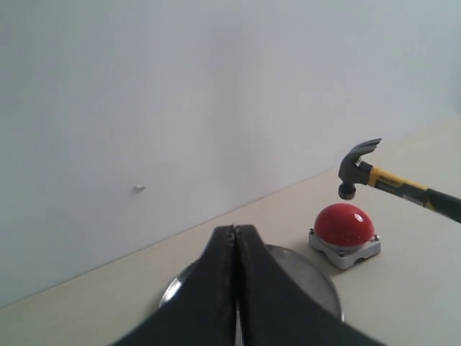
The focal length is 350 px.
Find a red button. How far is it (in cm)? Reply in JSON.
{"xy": [345, 224], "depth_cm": 54.6}
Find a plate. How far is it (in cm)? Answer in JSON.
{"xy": [317, 285], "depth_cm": 52.0}
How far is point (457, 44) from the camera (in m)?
0.87
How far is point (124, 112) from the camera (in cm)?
57.1
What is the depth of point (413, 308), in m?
0.47
